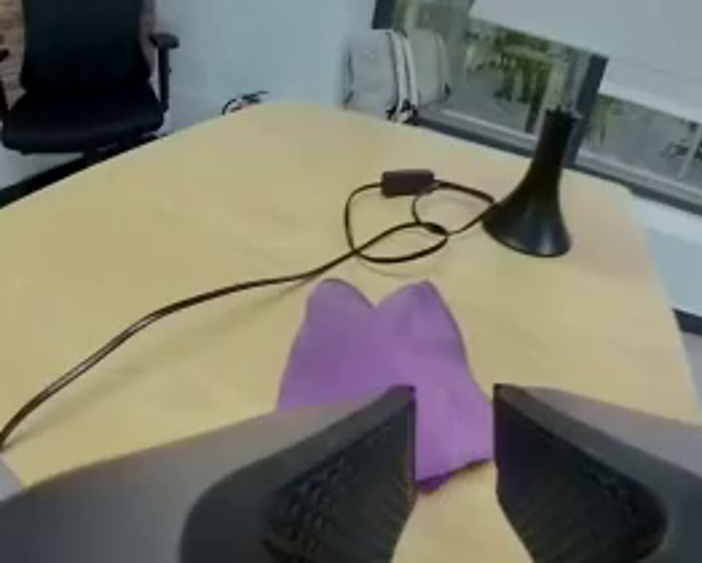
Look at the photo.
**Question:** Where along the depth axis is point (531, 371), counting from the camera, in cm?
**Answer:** 24.9 centimeters

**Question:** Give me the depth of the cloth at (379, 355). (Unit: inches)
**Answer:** 9.4 inches

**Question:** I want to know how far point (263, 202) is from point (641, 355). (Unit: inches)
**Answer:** 14.1 inches

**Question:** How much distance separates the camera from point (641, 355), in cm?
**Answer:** 25.4 centimeters

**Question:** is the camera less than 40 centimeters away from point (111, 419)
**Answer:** yes

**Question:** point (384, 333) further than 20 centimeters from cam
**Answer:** yes

